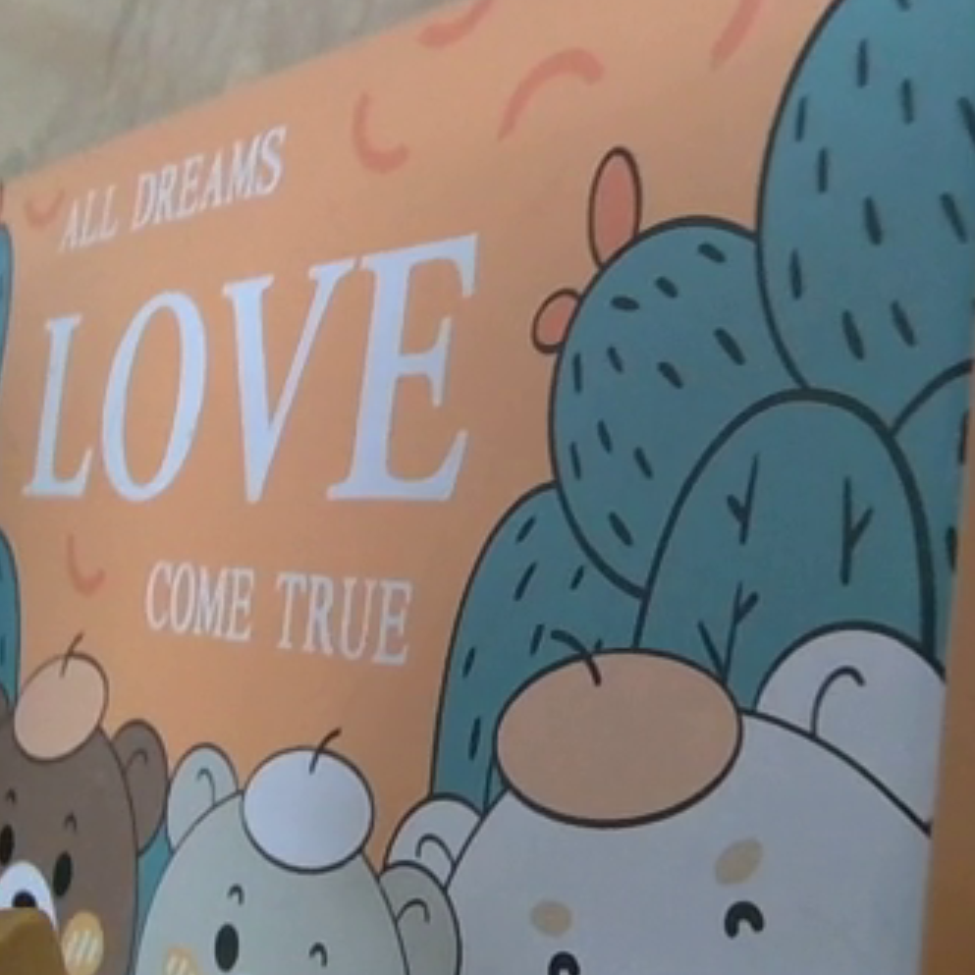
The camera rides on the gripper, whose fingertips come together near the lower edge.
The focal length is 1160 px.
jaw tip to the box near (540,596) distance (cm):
3
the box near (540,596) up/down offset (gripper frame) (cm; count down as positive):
-3
